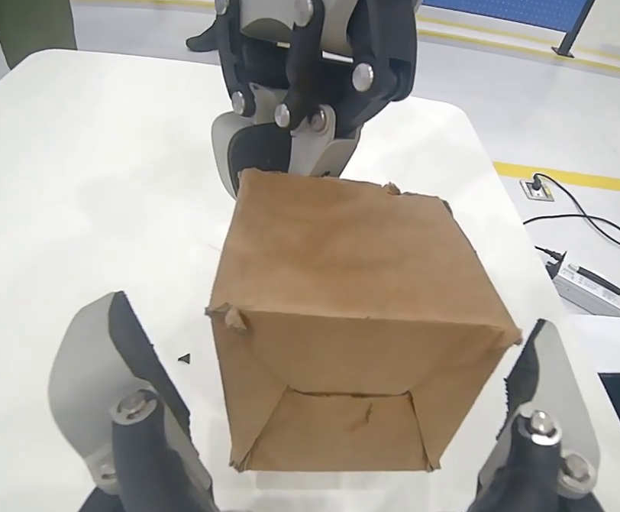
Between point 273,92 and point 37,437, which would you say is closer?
point 273,92

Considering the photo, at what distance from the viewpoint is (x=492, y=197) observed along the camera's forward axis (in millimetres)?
405

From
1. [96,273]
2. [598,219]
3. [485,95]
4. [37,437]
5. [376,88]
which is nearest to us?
[376,88]

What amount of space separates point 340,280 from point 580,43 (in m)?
3.73

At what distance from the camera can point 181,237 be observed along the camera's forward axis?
1.026 feet

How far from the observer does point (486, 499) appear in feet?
0.20

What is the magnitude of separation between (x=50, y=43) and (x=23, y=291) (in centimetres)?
81.6

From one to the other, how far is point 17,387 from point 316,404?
20.8 cm

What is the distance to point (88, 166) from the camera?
36.4 cm

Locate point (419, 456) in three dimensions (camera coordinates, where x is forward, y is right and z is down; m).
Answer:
(0.125, 0.041, 0.074)

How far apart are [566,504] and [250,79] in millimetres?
169

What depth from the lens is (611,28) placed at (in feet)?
8.63

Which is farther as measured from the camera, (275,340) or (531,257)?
(531,257)

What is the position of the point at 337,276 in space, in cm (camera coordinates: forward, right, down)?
(9.8, 0.7, 0.5)

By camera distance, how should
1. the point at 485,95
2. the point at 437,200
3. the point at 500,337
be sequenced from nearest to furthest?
1. the point at 500,337
2. the point at 437,200
3. the point at 485,95

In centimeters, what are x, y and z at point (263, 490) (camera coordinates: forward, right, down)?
(18.6, -2.6, 12.7)

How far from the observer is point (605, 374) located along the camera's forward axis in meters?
0.51

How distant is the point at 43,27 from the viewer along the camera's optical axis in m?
0.81

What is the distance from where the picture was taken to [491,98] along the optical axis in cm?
211.5

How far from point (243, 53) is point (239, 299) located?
106mm

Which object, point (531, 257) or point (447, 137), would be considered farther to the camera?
point (447, 137)

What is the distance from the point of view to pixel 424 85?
2.15 metres

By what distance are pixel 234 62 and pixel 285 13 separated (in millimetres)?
33
